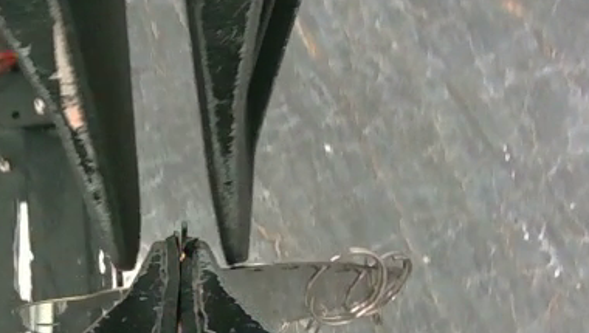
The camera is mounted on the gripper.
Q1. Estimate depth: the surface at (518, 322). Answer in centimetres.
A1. 47.7cm

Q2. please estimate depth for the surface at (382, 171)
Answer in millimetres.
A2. 508mm

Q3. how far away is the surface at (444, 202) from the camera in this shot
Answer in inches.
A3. 19.9in

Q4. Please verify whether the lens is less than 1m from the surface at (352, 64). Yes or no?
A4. yes

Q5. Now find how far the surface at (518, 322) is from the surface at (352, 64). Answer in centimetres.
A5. 22.2cm

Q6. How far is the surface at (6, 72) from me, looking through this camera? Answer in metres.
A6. 0.494m

